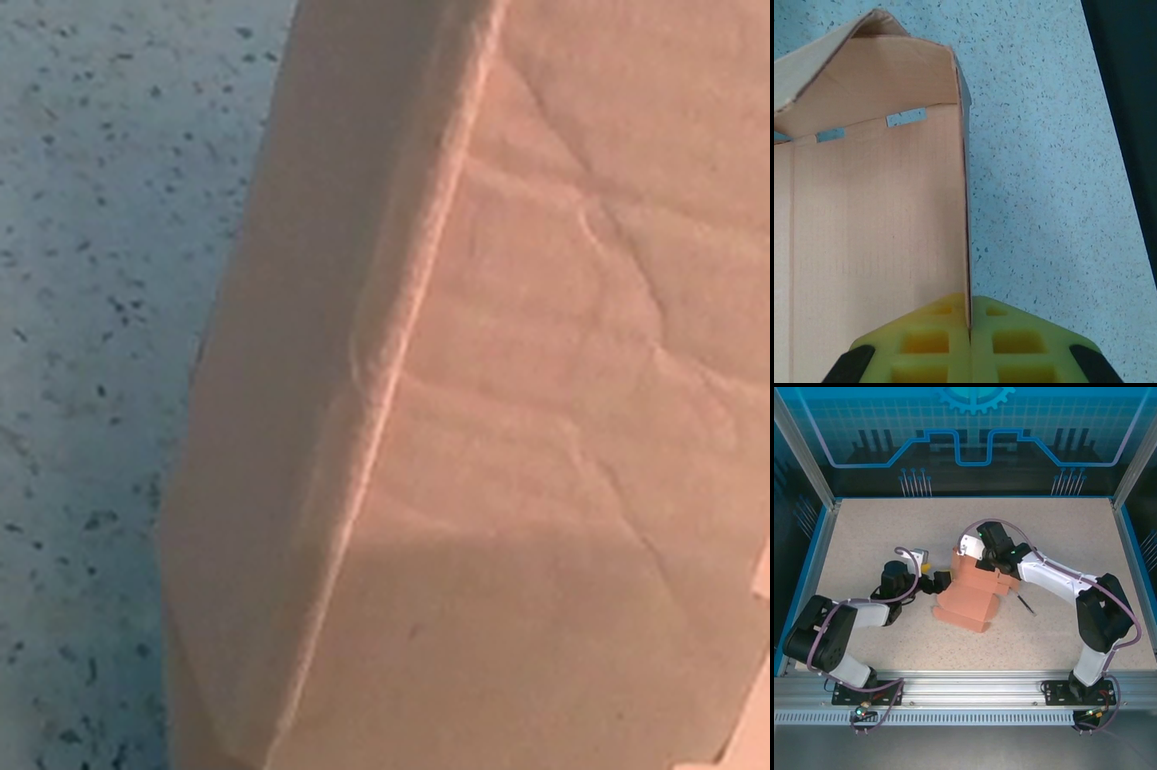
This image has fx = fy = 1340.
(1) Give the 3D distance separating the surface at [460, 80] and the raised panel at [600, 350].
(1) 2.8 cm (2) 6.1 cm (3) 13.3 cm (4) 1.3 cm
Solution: 1
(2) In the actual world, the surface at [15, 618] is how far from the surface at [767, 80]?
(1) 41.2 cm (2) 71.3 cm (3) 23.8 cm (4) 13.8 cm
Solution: 4
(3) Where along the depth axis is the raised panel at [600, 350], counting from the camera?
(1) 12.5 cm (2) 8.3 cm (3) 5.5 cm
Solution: 1
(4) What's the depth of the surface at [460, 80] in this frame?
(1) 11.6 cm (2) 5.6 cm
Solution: 1
